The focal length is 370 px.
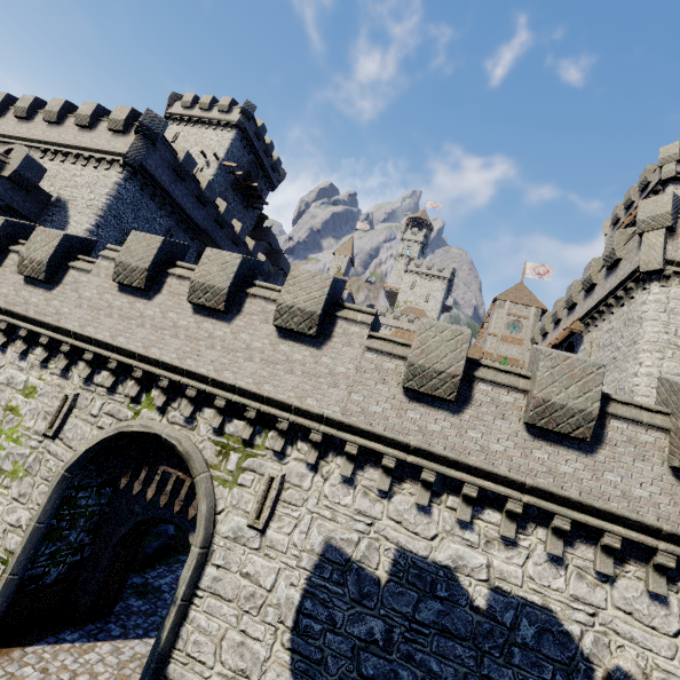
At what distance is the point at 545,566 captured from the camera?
26.7ft

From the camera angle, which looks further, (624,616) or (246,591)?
(246,591)

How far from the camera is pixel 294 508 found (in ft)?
31.4

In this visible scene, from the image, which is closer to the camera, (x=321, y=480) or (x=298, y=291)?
(x=321, y=480)

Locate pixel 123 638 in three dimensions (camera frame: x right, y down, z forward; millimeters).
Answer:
(-6917, 9532, 12038)

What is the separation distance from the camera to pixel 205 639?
9033mm

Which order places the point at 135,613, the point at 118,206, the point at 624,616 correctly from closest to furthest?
the point at 624,616, the point at 135,613, the point at 118,206

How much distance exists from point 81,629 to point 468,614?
11.9 metres

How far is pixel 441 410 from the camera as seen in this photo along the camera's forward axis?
9.16 meters

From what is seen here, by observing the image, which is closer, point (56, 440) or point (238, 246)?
point (56, 440)

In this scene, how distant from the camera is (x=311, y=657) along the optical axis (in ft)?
27.9

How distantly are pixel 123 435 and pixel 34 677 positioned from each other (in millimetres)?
6095

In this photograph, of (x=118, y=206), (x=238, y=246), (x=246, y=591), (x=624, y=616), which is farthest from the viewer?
(x=238, y=246)

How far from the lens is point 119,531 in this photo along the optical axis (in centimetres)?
1263

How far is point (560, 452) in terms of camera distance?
8341 mm

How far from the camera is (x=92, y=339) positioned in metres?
11.9

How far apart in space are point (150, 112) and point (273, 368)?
76.6 ft

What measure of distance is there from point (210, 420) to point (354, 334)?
4796mm

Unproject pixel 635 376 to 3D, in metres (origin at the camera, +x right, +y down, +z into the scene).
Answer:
(13.27, 1.62, 16.05)

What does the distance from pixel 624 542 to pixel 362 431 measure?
6.28 m

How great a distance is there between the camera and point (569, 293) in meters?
26.0

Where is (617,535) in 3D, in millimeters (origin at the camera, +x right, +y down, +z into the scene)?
(5960, 4187, 7737)

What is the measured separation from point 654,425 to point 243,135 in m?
45.6
